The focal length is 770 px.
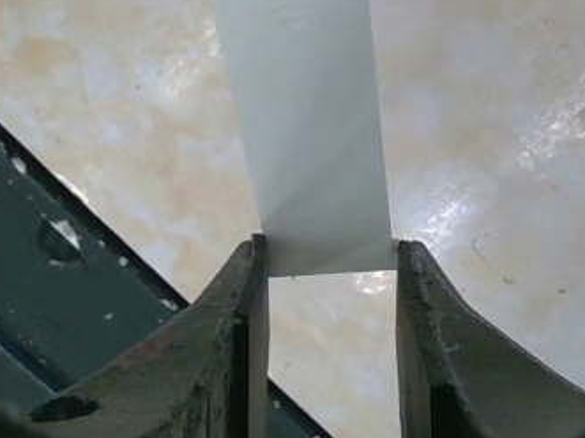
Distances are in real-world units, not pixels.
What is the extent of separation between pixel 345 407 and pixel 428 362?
210 millimetres

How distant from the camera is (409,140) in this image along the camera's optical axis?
0.800ft

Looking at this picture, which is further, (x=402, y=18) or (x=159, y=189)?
(x=159, y=189)

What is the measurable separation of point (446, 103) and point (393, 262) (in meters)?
0.101

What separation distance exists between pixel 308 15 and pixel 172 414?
0.069 meters

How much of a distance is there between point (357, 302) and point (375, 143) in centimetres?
14.6

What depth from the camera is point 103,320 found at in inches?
11.54

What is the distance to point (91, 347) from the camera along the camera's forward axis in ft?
0.980

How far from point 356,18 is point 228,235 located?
161mm

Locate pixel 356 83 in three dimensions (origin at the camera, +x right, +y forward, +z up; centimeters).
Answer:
(1.1, 12.6, 2.3)

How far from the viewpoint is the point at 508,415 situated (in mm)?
70

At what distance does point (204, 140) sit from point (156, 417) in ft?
0.632

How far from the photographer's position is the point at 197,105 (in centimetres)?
25.3

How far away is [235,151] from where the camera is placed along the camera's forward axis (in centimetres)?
25.7

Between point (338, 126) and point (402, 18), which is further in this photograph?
point (402, 18)

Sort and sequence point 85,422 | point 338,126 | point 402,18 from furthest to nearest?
point 402,18
point 338,126
point 85,422

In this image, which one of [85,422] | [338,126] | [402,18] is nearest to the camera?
[85,422]

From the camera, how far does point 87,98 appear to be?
259 millimetres

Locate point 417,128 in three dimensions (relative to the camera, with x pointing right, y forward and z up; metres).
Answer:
(0.040, 0.241, 0.029)

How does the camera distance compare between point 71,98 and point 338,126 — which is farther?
point 71,98

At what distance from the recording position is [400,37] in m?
0.230

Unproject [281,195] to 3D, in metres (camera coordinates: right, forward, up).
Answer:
(-0.002, 0.140, 0.005)

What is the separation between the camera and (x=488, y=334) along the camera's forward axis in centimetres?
9.7
